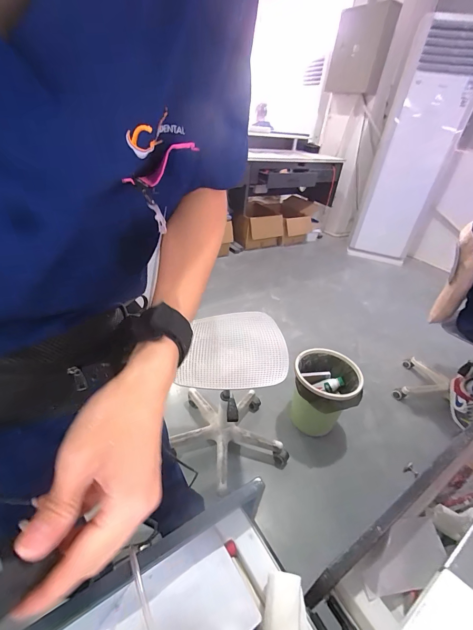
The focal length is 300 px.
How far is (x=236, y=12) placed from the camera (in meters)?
0.22

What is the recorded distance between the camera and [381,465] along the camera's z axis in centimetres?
126.6

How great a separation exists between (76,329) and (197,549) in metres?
0.30

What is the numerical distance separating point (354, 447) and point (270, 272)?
58.76 inches

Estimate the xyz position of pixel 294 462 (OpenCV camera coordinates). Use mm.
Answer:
(233, 598, 1203)

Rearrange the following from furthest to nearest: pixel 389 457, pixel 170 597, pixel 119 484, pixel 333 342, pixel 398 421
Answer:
1. pixel 333 342
2. pixel 398 421
3. pixel 389 457
4. pixel 170 597
5. pixel 119 484

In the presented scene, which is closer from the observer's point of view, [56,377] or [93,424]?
[93,424]

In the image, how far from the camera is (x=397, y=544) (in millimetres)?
401

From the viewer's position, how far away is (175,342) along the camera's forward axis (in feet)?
0.79

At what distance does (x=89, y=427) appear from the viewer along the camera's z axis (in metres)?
0.19

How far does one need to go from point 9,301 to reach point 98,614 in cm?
32.6

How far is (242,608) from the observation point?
1.046 feet

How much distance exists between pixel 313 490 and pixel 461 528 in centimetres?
78.9

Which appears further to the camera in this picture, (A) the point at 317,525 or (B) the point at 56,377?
(A) the point at 317,525

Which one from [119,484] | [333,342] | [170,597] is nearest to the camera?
[119,484]

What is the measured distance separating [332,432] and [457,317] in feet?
2.37

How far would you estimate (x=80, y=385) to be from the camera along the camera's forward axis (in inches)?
14.86

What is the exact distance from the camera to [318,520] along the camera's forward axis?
102.0 cm

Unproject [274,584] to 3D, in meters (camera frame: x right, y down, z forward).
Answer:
(0.041, 0.288, 0.317)

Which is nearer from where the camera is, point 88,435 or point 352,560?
point 88,435

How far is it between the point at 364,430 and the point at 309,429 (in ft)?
0.96

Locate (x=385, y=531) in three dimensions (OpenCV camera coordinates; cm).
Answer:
(17.6, 25.7, 35.2)

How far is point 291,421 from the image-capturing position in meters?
1.37
